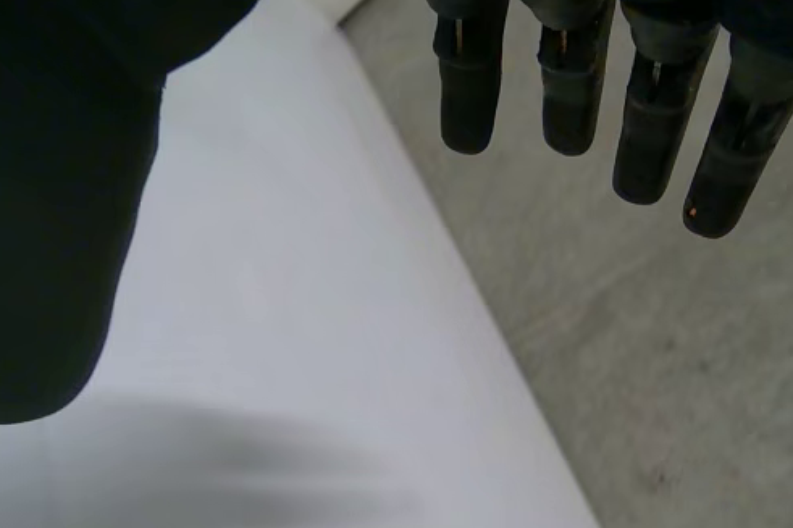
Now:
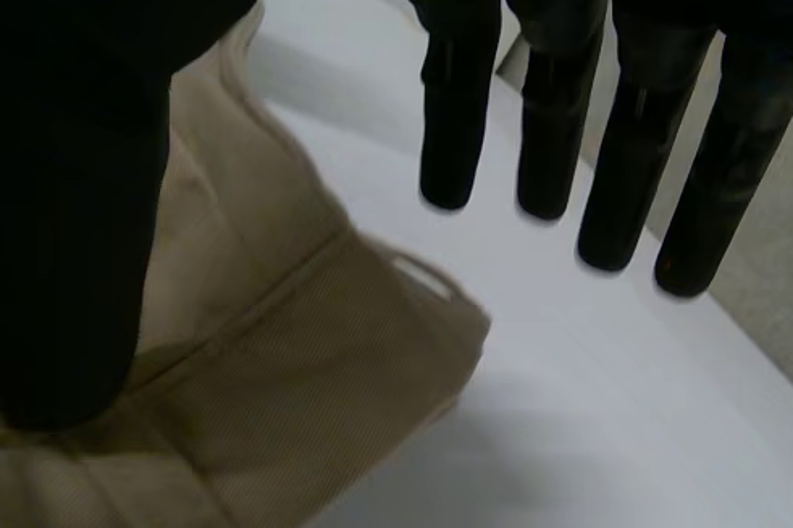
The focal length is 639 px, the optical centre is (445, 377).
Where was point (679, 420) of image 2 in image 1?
[397, 317]
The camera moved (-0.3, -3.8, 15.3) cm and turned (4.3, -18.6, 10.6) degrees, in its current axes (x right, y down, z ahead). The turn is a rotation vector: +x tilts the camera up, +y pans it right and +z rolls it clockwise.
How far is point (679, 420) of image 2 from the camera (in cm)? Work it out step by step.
Same point in image 1: (397, 317)
Lens distortion: small
With the camera's turn undone = (397, 317) rotated by (-4.3, 18.6, -10.6) degrees = (600, 355)
Parallax in x = 600 - 679 = -79 px
Pixels from centre = 600 - 445 = 155 px
Depth = (focal length × move right - pixels from centre × move ahead) / parallax = (639 × (-0.3) - 155 × 15.3) / (-79) = (-191.7 - 2371.5) / (-79) = -2563.2 / (-79) = 32.4 cm
